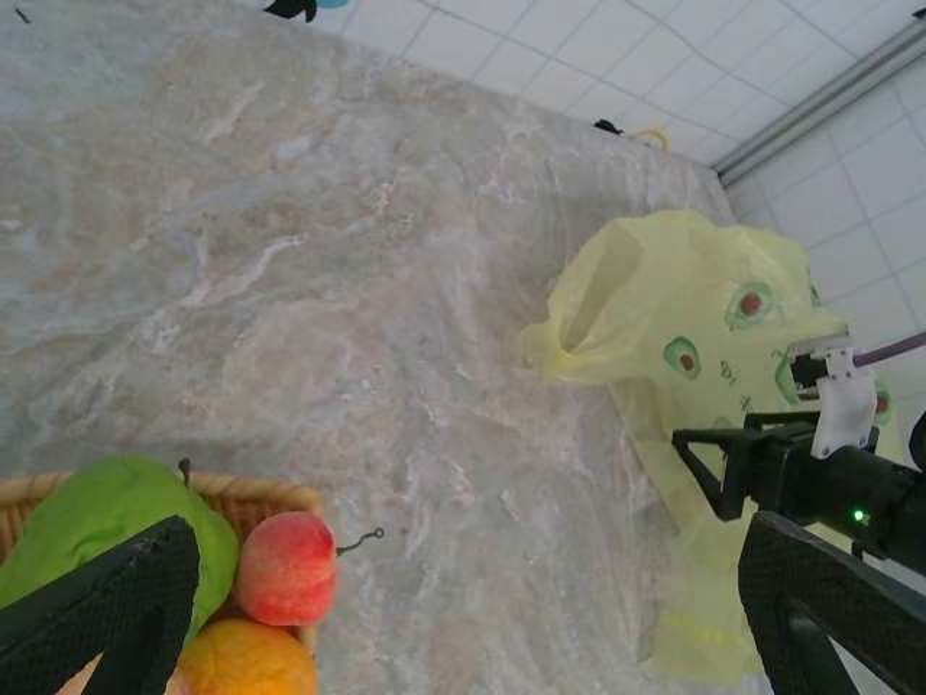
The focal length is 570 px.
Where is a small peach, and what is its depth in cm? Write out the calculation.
Location: (285, 566)
Edge pixels: (281, 626), (295, 511)
Span in the image = √((295 − 281)² + (626 − 511)²) = 116 px
Physical span ≈ 4.2 cm
Depth = focal length × physical span ÷ span in the image = 570 × 4.2 ÷ 116 = 20.6 cm
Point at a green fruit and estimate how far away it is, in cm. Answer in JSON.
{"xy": [109, 524], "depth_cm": 17.8}
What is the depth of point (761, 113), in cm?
72.1
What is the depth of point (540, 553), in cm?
36.7
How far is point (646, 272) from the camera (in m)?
0.439
